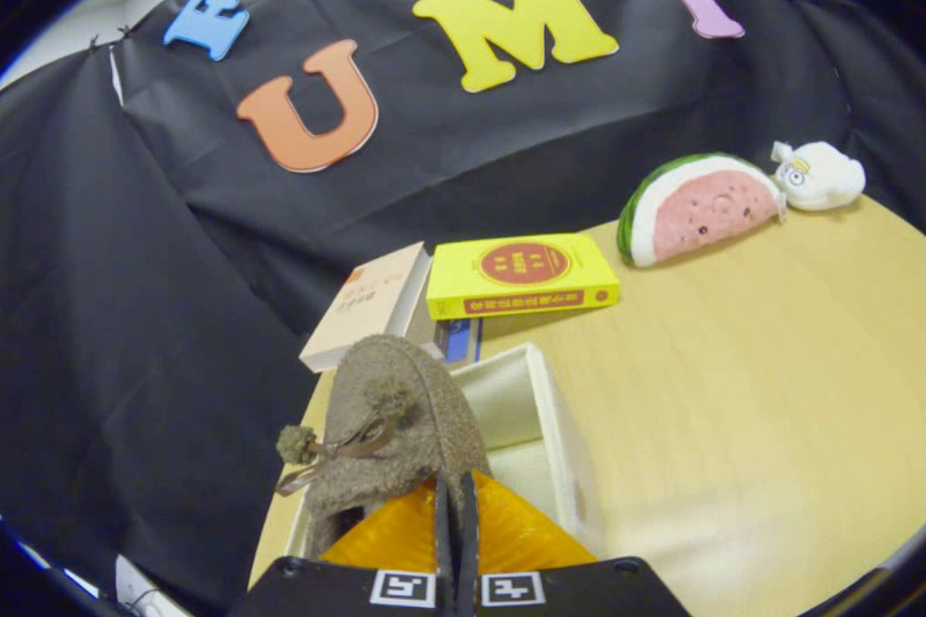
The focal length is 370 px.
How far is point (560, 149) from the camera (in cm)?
69.6
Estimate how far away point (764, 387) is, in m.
0.282
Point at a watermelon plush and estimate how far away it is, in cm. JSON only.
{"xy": [702, 208], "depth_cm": 44.7}
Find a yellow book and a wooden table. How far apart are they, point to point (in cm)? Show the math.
Yellow book: at (521, 275), depth: about 51.6 cm
Wooden table: at (759, 409), depth: about 26.6 cm
Offset across the image: about 27.2 cm
Depth offset = 51.6 - 26.6 = 25.0 cm
Total distance = sqrt(offset across the image^2 + depth offset^2) = sqrt(27.2^2 + 25.0^2) = 36.9 cm
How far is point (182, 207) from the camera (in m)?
0.687
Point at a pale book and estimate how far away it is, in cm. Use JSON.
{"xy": [366, 306], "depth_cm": 58.6}
